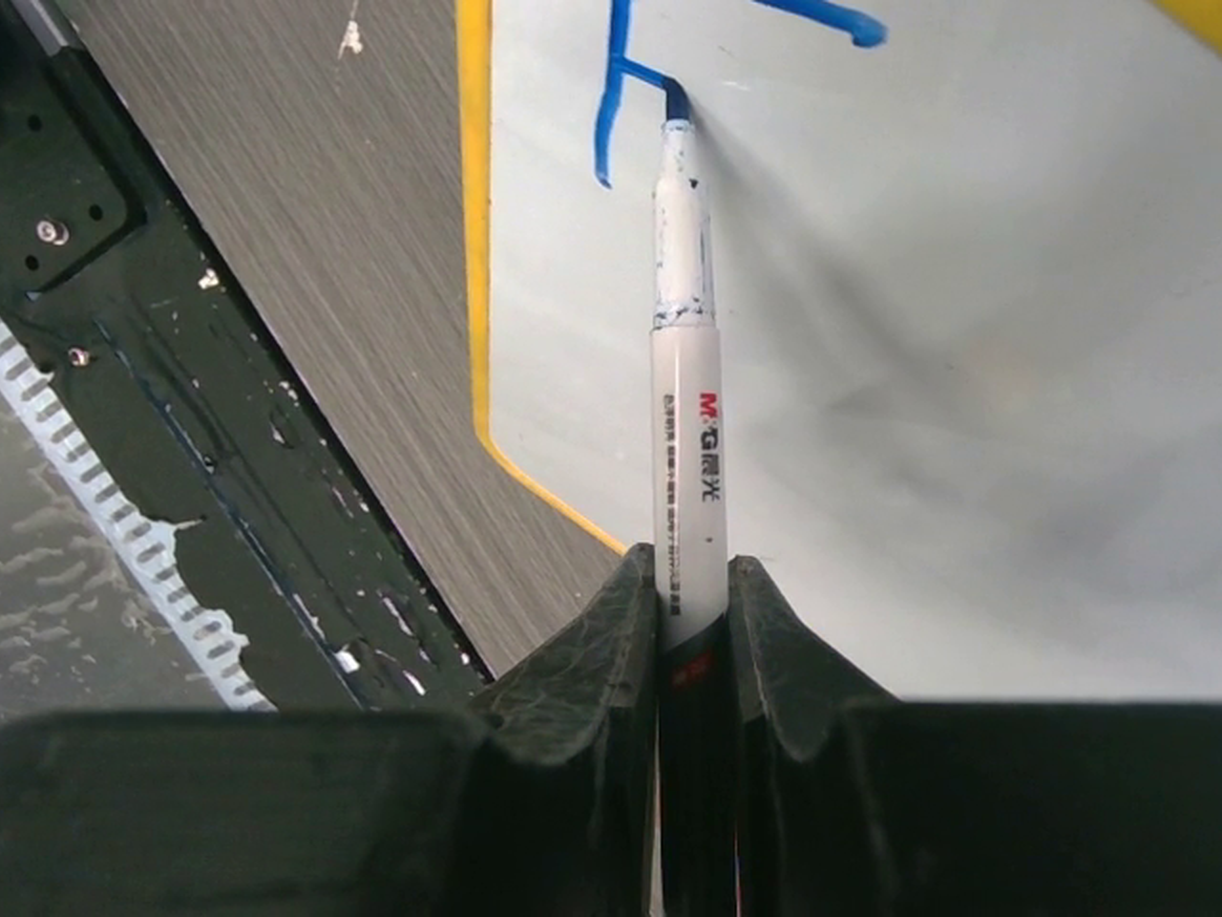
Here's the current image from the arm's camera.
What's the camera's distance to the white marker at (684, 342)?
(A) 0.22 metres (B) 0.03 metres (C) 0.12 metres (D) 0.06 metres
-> C
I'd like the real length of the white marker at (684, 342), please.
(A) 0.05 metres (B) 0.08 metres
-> B
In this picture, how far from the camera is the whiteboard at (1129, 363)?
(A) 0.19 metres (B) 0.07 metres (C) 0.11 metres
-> C
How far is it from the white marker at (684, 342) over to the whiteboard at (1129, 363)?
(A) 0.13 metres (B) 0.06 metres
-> B
